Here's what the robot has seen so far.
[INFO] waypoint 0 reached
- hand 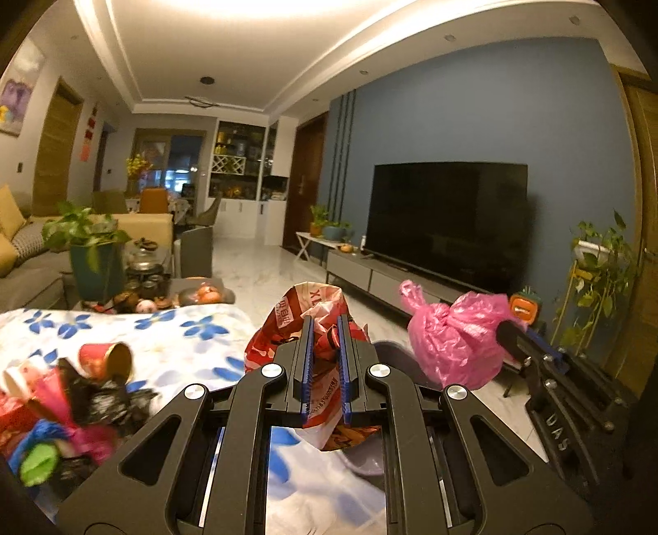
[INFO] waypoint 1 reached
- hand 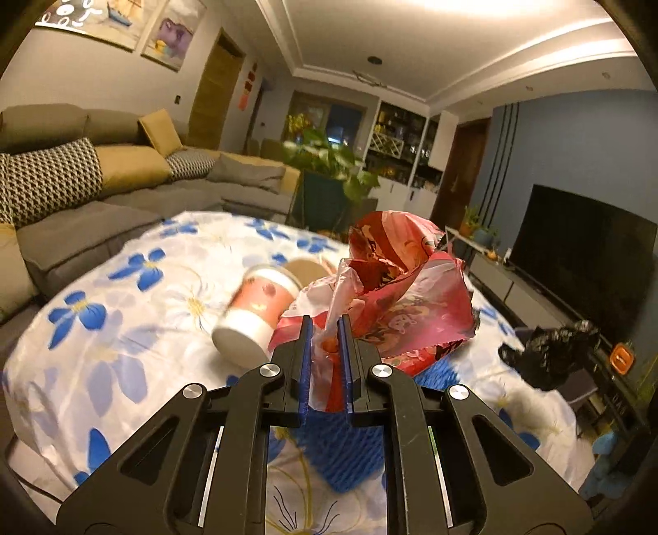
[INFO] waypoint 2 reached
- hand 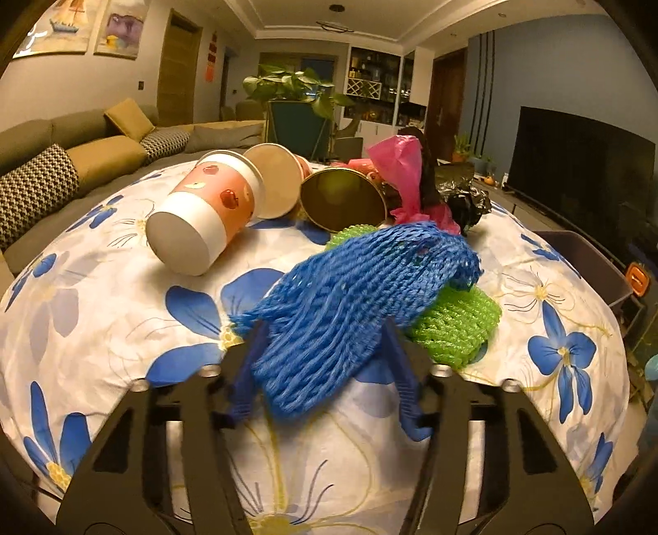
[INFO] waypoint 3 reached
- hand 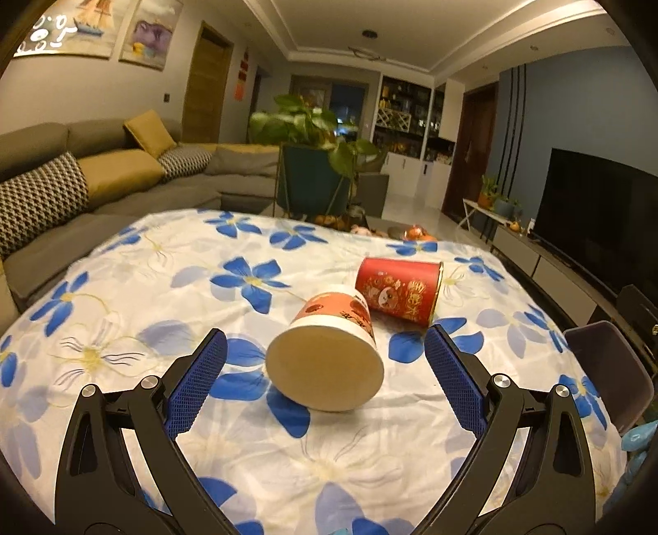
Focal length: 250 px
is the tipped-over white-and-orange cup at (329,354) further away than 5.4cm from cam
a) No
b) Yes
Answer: b) Yes
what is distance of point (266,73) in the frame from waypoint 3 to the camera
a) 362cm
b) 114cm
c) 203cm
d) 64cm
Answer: a) 362cm
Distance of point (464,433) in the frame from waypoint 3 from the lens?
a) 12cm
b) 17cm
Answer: a) 12cm
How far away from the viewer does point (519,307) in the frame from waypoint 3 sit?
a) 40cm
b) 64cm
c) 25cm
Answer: c) 25cm
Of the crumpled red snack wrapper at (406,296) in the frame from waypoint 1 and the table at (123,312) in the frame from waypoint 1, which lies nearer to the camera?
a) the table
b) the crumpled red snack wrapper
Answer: b) the crumpled red snack wrapper
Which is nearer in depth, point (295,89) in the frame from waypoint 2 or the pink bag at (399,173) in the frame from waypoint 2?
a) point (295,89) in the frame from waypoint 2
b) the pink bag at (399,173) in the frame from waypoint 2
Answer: b) the pink bag at (399,173) in the frame from waypoint 2
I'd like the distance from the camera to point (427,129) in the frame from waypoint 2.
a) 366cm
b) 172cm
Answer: a) 366cm
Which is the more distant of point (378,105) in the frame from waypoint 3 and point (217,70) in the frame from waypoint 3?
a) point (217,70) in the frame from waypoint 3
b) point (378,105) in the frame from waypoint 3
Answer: b) point (378,105) in the frame from waypoint 3
